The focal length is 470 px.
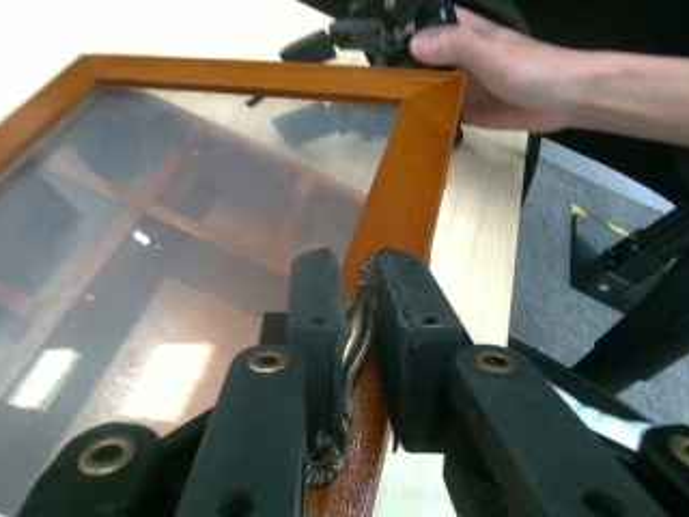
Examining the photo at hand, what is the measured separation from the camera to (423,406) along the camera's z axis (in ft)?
0.267

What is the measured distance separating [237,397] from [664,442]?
55 mm

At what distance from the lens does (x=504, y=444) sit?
5.8cm

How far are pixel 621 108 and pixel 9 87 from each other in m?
0.401

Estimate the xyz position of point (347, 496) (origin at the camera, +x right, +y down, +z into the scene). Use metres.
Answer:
(0.000, 0.044, 0.086)

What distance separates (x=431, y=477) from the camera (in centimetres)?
24.5

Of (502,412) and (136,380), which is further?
(136,380)

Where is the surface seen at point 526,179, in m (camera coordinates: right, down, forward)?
(0.168, -0.073, 0.447)

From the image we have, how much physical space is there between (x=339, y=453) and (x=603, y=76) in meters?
0.329

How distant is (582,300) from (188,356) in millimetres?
1469

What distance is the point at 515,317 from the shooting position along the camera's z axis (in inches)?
50.63

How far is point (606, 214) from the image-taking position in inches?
66.45

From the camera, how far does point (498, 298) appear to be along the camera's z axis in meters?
0.331

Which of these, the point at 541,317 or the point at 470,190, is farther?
the point at 541,317

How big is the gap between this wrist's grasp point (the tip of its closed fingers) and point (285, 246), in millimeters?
70

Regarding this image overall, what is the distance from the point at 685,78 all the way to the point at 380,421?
337 mm

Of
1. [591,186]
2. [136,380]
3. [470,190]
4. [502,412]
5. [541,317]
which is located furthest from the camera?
[591,186]

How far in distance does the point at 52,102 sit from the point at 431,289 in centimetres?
24.8

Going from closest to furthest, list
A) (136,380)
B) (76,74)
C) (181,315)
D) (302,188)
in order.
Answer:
(136,380) < (181,315) < (302,188) < (76,74)

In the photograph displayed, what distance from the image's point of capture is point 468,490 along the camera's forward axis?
0.073 meters

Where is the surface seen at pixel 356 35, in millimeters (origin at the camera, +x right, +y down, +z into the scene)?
(8, -156, 328)

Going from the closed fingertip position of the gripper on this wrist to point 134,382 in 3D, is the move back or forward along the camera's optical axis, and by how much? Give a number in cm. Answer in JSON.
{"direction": "forward", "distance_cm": 2.5}

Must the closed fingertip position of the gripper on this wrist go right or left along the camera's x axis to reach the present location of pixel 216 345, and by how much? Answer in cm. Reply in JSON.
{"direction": "left", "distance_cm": 4.3}

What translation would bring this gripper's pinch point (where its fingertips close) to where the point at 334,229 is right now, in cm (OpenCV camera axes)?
(-0.5, -1.9, 6.8)

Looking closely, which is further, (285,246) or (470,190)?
(470,190)

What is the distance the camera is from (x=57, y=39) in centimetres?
31.6

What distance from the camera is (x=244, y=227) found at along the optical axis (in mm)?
186
